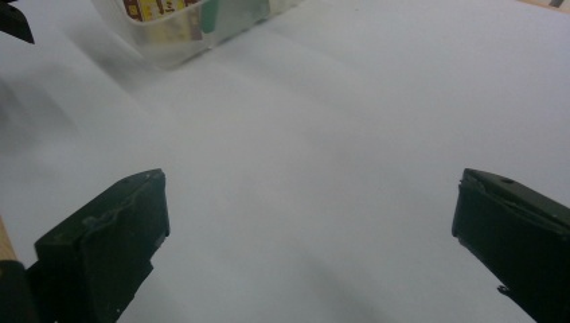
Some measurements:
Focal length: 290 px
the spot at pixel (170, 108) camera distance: 24.9 centimeters
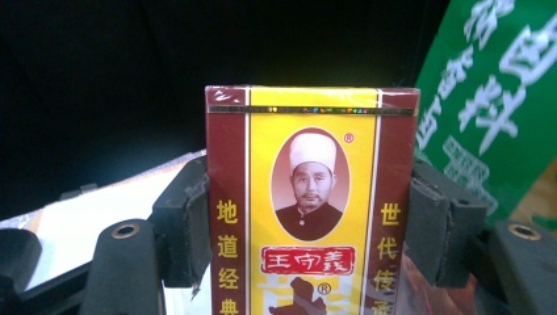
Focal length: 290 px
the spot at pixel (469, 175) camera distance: 11.5 centimeters
